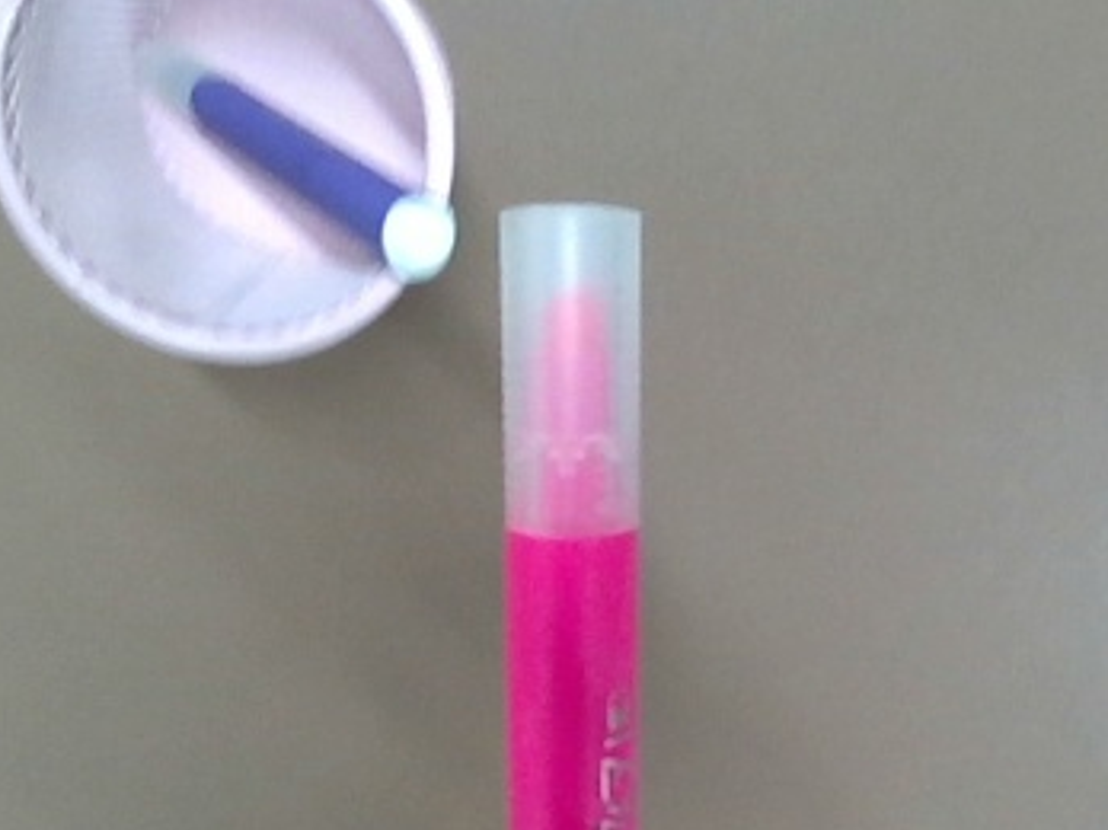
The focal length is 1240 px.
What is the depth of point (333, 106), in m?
0.330
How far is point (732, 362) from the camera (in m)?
0.371
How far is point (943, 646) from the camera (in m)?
0.419
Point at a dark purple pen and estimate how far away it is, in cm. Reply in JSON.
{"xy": [298, 148], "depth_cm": 26.8}
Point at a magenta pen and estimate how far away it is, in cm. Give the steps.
Position in the image: (566, 751)
Opposite edges: (509, 751), (637, 751)
Size in the image = 637 - 509 = 128 px
Real size: about 1.4 cm
Depth = focal length * real size / size in the image = 1240 * 1.4 / 128 = 13.6 cm
